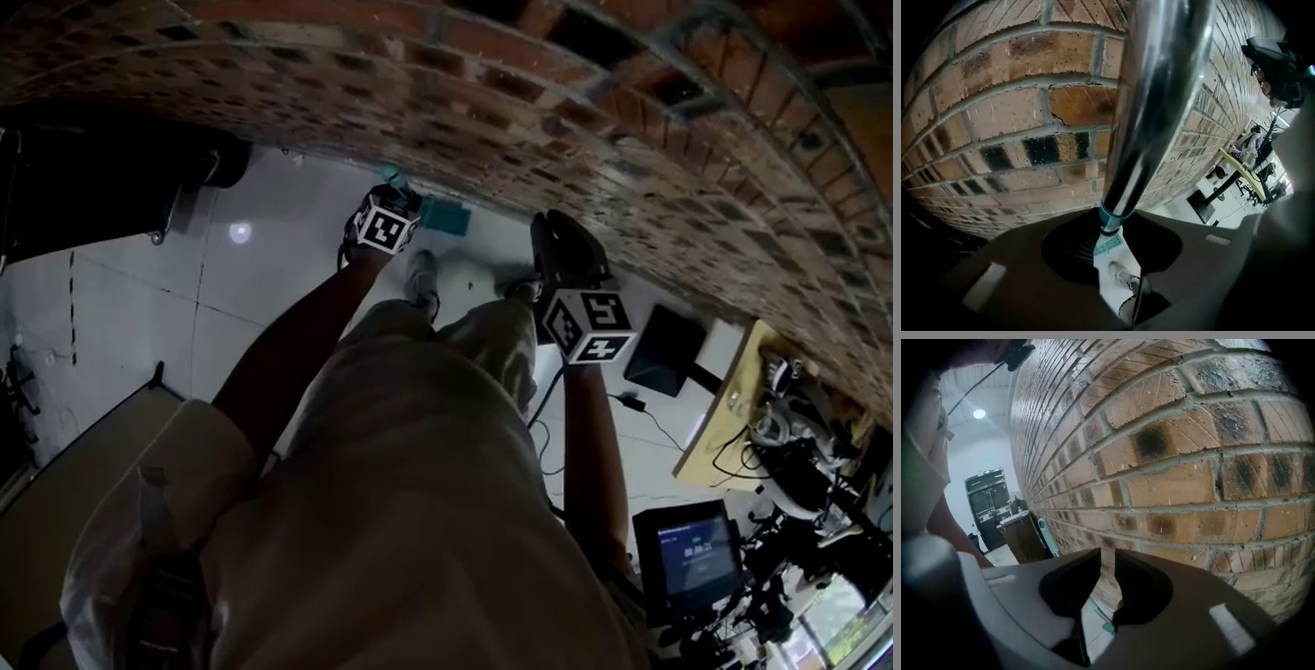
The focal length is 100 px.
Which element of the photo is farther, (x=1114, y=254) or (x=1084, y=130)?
(x=1114, y=254)

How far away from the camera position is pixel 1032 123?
3.79 inches

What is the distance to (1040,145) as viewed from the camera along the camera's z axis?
0.119m

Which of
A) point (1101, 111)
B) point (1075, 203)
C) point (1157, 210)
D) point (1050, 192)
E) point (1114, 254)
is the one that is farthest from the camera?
point (1157, 210)

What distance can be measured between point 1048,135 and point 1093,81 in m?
0.086

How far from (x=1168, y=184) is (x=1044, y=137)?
59.9 centimetres

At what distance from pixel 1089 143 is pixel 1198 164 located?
0.726 meters

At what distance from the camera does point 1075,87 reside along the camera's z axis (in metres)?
0.089

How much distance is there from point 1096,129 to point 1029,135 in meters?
0.091

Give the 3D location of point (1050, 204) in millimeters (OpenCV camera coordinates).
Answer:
(-157, 107, 224)

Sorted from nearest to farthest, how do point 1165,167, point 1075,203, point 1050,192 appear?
point 1050,192 → point 1075,203 → point 1165,167

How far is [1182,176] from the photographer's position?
20.35 inches

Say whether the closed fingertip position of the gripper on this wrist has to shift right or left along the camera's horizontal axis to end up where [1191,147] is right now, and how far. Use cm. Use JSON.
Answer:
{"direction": "right", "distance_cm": 29.7}

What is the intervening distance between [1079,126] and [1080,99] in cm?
3.6

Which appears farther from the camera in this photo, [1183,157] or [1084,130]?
[1183,157]

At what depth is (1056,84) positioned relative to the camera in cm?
8.0

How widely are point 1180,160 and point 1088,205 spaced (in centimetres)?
37.5

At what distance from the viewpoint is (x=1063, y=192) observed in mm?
210

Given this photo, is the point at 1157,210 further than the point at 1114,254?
Yes

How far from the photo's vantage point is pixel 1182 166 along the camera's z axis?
39.2 cm

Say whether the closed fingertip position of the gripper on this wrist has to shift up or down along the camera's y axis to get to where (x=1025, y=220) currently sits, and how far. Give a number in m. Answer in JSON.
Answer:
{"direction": "down", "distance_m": 0.145}

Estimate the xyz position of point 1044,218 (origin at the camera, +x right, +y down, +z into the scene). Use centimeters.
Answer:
(-22.1, 18.6, 27.0)

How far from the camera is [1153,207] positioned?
82.5 centimetres

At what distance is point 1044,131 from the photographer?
0.110 metres

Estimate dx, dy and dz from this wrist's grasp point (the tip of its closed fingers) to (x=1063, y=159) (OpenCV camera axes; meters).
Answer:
(-0.083, -0.060, 0.040)

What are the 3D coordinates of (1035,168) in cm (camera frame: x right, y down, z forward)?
(-12.3, 0.8, 14.0)

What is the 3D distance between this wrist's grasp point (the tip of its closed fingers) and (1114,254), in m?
0.847
